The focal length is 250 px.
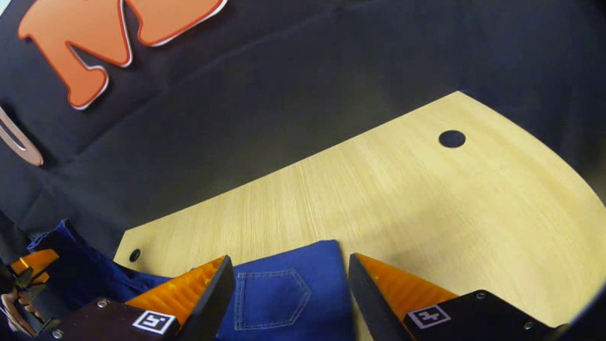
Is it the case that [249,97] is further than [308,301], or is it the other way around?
[249,97]

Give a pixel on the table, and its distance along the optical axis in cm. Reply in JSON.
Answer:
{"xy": [440, 219], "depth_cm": 30.5}

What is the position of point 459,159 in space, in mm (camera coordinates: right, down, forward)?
(273, -16, 357)

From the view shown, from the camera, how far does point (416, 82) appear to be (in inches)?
17.09

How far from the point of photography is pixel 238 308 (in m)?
0.288

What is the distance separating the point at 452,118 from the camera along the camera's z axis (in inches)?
16.76

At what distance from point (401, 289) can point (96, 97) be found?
51.4cm

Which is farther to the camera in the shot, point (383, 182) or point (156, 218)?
point (156, 218)

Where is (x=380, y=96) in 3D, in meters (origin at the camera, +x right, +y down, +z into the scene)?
(0.158, -0.165, 0.448)

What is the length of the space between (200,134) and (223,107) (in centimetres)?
8.2

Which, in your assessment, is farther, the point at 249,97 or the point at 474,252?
the point at 249,97

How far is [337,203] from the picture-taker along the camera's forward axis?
41.6cm

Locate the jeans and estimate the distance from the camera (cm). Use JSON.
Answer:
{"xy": [282, 310], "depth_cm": 26.7}

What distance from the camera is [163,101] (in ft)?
1.179

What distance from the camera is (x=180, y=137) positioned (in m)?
0.426

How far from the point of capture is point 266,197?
50.6cm

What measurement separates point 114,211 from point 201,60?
0.586m

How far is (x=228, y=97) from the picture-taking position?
0.387 metres

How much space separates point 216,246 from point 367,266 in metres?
0.411
